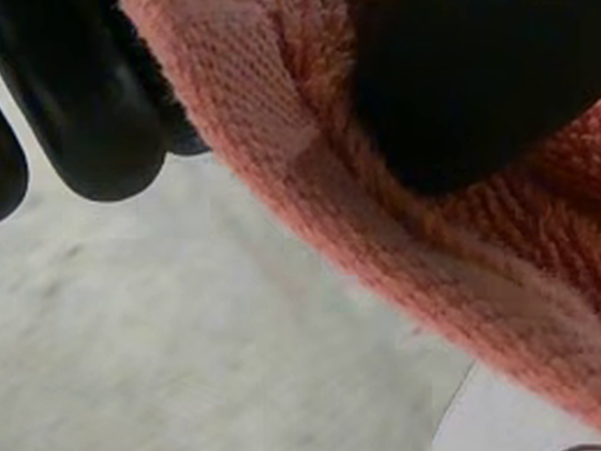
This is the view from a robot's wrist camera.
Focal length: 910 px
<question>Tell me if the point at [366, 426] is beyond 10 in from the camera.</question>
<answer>Yes</answer>
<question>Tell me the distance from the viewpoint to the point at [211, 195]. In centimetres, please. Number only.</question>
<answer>81.1</answer>
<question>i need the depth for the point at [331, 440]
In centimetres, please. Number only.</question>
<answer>73.4</answer>
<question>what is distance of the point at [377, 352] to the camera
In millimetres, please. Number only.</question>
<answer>766</answer>
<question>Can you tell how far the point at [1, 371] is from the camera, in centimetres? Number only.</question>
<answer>73.4</answer>
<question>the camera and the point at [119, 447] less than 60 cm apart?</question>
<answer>No</answer>
